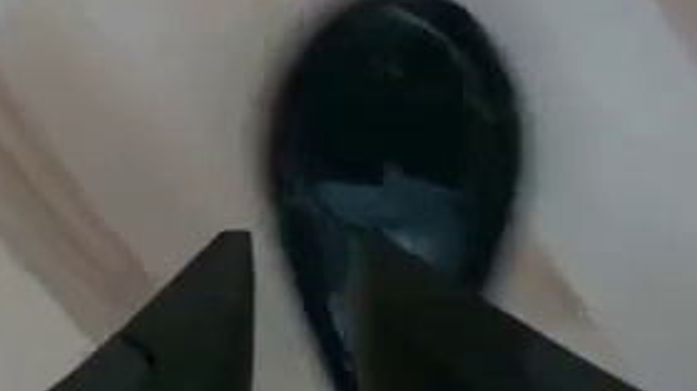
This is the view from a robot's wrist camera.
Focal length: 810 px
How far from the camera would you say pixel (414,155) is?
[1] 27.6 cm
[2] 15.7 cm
2
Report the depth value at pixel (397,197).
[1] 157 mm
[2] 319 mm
1
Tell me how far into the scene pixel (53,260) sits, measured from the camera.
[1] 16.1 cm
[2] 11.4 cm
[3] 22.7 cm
1
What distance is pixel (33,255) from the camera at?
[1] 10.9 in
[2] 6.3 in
2
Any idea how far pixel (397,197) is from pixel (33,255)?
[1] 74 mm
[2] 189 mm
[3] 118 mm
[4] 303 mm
1
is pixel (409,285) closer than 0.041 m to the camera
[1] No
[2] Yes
1
